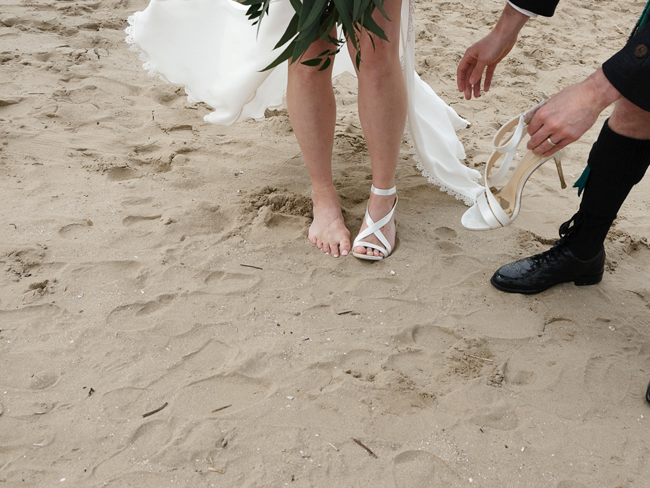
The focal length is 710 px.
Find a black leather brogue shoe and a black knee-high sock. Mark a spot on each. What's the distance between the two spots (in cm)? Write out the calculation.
Black leather brogue shoe: pixel (548, 271), depth ≈ 175.8 cm
Black knee-high sock: pixel (607, 187), depth ≈ 161.1 cm
Gap across the image ≈ 22.4 cm
Depth gap = 175.8 − 161.1 = 14.7 cm
Distance = √(gap across the image² + depth gap²) = √(22.4² + 14.7²) = 26.8 cm
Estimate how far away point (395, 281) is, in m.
1.780
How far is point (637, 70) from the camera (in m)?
1.233
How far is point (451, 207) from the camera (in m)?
2.076
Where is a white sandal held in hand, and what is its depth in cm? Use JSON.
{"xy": [510, 193], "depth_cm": 170.1}
